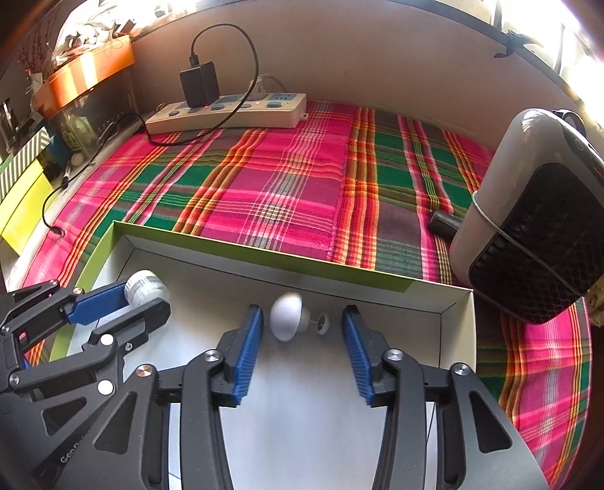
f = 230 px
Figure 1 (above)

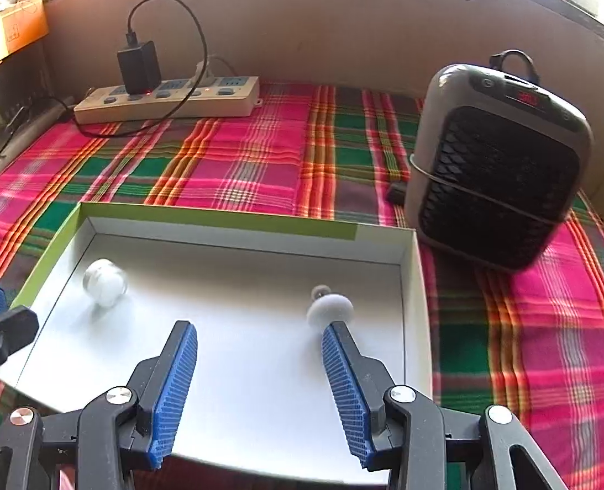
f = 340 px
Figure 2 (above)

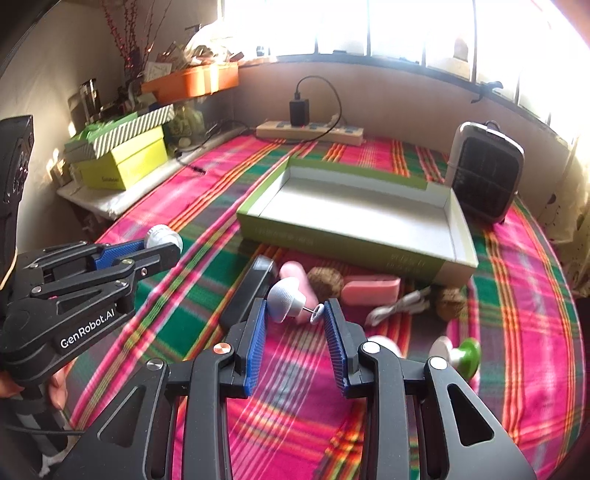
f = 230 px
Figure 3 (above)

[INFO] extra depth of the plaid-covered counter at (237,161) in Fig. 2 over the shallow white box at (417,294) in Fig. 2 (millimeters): 126
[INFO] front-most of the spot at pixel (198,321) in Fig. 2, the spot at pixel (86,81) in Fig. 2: spot at pixel (198,321) in Fig. 2
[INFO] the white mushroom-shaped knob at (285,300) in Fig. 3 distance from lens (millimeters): 111
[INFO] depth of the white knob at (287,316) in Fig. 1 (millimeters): 103
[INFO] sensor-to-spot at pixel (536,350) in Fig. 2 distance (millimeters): 187
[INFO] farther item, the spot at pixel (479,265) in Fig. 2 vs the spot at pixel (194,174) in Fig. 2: spot at pixel (194,174) in Fig. 2
